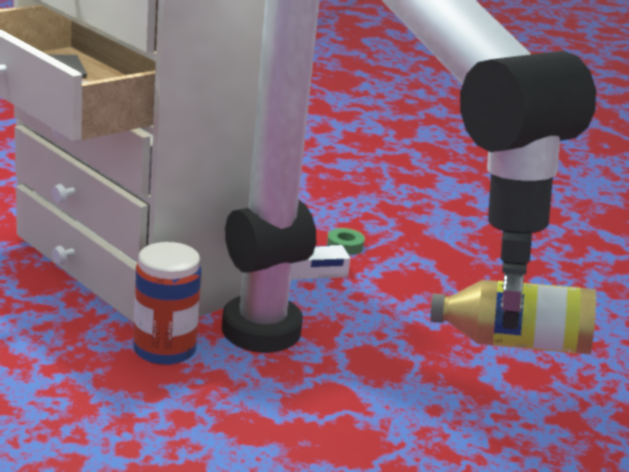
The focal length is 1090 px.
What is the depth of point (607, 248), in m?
1.96
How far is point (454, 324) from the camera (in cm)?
113.3
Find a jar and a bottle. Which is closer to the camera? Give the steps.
Jar: pixel (166, 303), depth ~ 143.5 cm
Bottle: pixel (538, 317), depth ~ 109.4 cm
Compare the depths: 109.4 < 143.5
Closer: bottle
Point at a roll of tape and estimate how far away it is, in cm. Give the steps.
Location: (347, 240)
Endpoints: (329, 232), (363, 248)
Size in pixels = sqrt((363 - 329)**2 + (248 - 232)**2) = 38 px
True size ~ 6.6 cm
Distance from the camera = focal length * true size / size in pixels = 1090 * 6.6 / 38 = 189.3 cm
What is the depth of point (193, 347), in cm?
149.7
